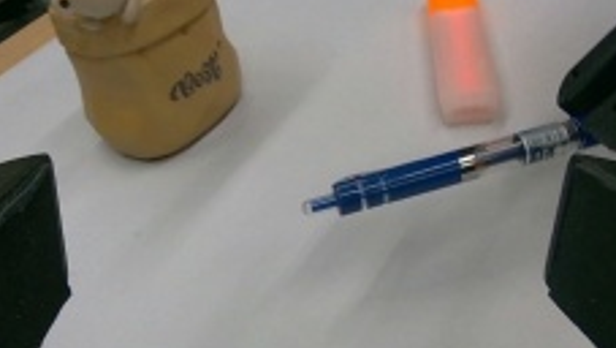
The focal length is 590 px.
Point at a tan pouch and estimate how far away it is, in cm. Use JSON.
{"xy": [153, 55], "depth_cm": 26.6}
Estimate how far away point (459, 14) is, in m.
0.30
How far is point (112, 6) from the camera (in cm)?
24.2
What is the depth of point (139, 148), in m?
0.29
